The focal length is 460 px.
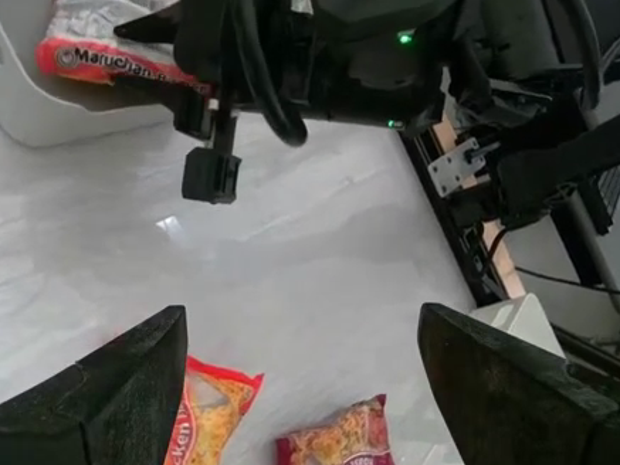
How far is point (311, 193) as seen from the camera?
50.5 cm

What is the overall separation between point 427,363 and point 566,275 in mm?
1050

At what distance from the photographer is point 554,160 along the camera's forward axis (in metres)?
0.562

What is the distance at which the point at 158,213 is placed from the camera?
1.193 ft

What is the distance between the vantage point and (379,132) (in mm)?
637

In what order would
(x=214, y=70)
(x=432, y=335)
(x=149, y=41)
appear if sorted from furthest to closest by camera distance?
(x=149, y=41), (x=214, y=70), (x=432, y=335)

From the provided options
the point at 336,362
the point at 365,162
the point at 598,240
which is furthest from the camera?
the point at 598,240

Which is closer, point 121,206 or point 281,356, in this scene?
point 121,206

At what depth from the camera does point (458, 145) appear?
763 mm

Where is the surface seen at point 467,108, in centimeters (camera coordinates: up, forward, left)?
(6.4, 24.8, -8.1)

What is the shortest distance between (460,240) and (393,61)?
0.505 metres

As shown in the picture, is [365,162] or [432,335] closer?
[432,335]

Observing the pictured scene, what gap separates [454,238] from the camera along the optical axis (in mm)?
681

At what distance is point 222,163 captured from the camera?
27.8 cm

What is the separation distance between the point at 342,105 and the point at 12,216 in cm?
22.4

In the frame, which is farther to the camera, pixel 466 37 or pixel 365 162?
pixel 365 162

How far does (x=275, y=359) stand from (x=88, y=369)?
35.5 centimetres

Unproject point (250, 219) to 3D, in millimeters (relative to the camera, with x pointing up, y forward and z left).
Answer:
(13, 433, 57)

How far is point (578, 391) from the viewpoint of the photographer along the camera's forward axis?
6.6cm

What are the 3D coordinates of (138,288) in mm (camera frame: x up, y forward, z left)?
(-42, 334, 130)

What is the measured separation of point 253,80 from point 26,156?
0.187 meters

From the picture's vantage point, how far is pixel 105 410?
57 millimetres

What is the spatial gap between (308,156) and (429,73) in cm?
28.2
